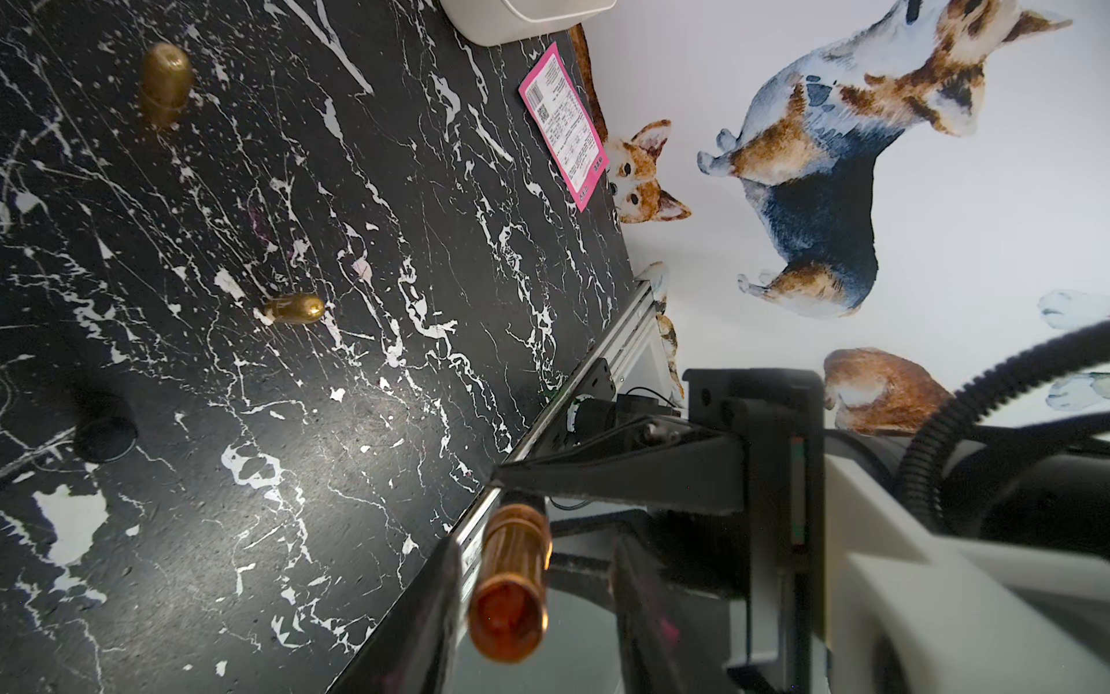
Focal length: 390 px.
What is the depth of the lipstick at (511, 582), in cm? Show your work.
Real size ≈ 1.7 cm
Endpoints: (476, 581), (545, 584)
Apparent size = √((545 - 476)² + (584 - 581)²) = 69 px
Depth = focal length · real size / apparent size = 390 · 1.7 / 69 = 9.6 cm
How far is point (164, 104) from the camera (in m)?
0.21
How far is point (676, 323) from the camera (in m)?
0.74
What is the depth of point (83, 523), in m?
0.21
